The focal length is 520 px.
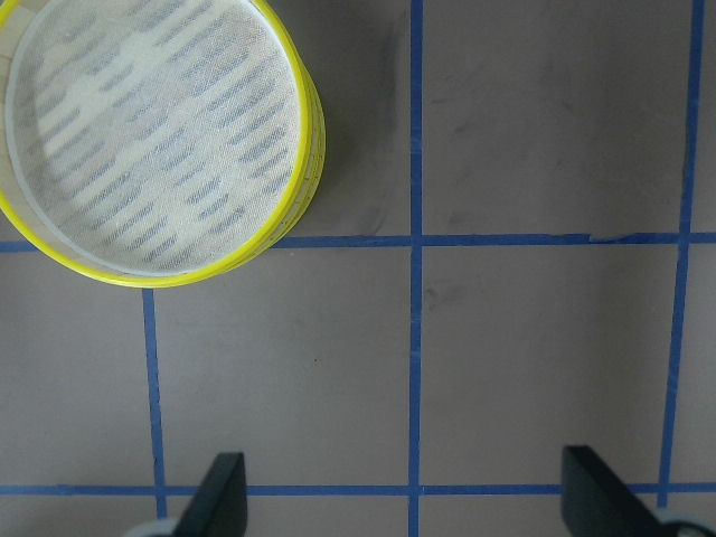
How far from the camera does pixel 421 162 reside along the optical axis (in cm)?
44.6

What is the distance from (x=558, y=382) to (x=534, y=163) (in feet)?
0.652

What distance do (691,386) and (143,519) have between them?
53.2 centimetres

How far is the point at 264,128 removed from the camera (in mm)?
361

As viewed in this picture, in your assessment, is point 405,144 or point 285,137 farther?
point 405,144

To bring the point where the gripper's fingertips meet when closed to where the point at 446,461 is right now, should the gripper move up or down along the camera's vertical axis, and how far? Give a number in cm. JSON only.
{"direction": "down", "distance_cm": 12.4}

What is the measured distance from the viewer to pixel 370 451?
0.485 m

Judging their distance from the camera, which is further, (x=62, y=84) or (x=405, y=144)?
(x=405, y=144)

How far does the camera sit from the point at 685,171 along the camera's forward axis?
44.4 centimetres

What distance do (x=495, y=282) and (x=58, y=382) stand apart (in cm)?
41.2

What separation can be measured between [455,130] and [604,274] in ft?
0.603

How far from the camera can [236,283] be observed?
1.521 ft

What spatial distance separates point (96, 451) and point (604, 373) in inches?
18.88

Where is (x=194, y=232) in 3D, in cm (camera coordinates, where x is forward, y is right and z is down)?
(37.2, -12.3, -2.4)

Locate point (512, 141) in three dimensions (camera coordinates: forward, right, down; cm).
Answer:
(44.3, 12.7, -10.6)

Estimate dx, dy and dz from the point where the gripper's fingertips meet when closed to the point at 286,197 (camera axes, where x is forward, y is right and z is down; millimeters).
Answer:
(169, -60, -103)

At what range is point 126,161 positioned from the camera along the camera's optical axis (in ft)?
1.205

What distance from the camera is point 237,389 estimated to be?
1.568 ft

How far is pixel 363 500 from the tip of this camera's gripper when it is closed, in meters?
0.371

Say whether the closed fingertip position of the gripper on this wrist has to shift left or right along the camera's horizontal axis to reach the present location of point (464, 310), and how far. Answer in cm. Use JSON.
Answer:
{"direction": "right", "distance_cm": 7.9}

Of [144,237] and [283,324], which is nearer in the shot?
[144,237]

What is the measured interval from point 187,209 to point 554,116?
1.012ft

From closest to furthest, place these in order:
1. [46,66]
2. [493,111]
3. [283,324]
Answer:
[46,66]
[493,111]
[283,324]

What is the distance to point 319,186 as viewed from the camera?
0.450 meters

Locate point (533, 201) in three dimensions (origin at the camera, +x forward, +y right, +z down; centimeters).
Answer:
(45.0, 14.6, -5.5)

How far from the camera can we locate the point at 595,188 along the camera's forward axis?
1.468 ft

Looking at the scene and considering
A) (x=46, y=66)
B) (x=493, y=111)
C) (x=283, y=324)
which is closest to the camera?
(x=46, y=66)
